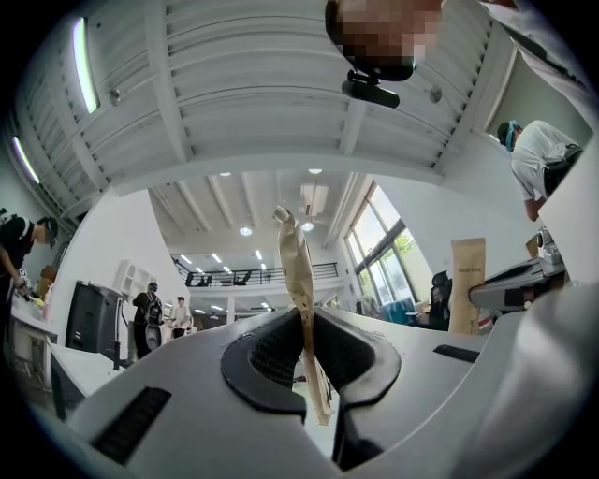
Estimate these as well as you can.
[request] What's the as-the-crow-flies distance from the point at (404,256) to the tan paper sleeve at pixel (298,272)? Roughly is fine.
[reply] 4.0 m.
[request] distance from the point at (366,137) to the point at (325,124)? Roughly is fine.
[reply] 0.5 m.
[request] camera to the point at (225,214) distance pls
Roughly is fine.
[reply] 5.9 m.
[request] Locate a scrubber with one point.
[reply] I can't answer that: there isn't a scrubber in the photo.
